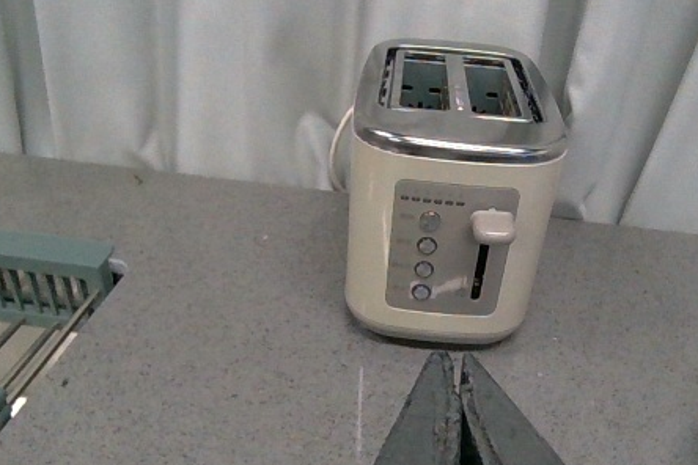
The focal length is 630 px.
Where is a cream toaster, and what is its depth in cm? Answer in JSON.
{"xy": [459, 132], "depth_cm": 41.8}
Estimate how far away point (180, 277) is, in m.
0.57
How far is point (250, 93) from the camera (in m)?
0.67
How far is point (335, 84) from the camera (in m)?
0.68
